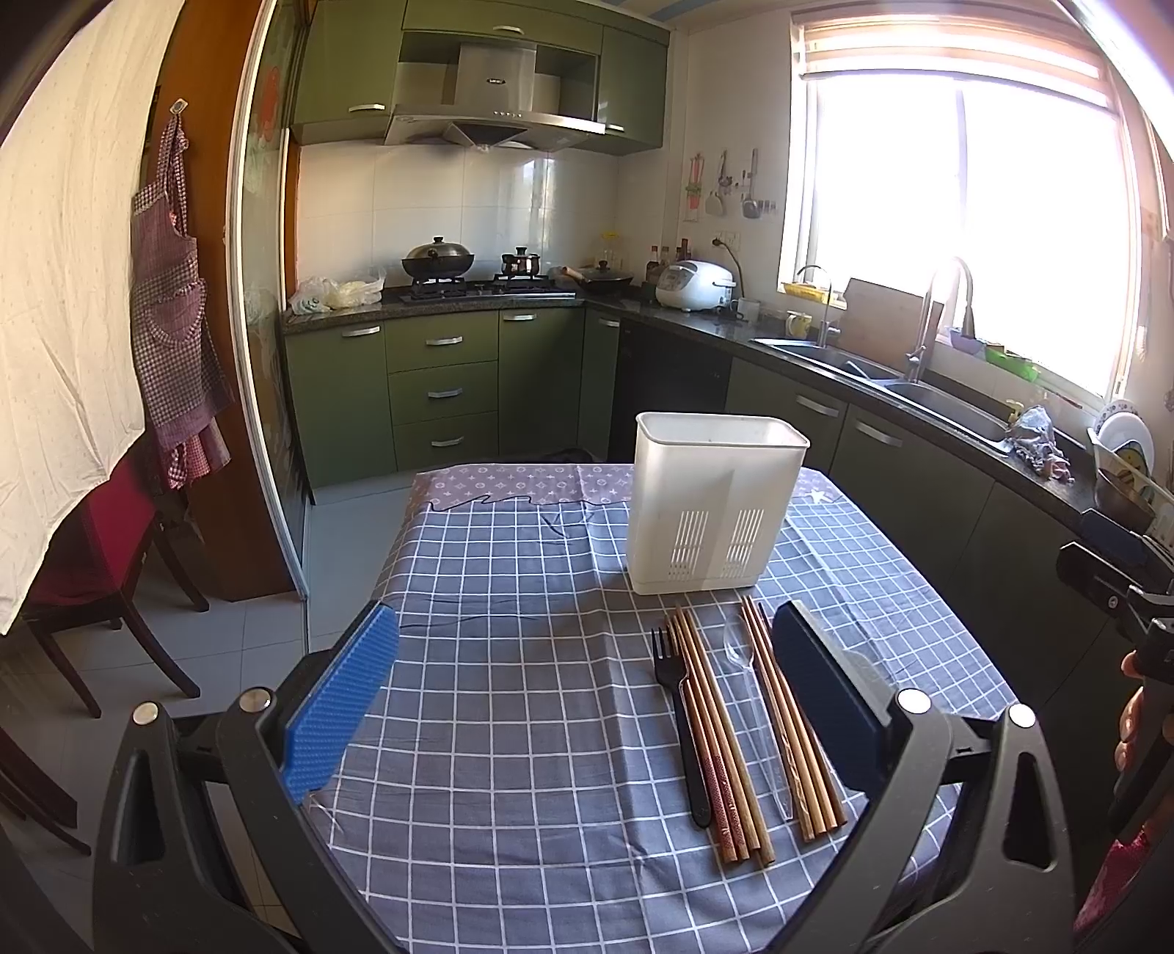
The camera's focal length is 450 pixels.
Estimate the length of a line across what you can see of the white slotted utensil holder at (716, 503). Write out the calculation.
Actual span ~ 16.5 cm
Edge pixels: (712, 590), (722, 414)
Span in pixels = sqrt((722 - 712)**2 + (590 - 414)**2) = 176 px
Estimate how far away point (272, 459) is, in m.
1.15
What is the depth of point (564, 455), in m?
2.21
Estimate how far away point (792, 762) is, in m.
0.25
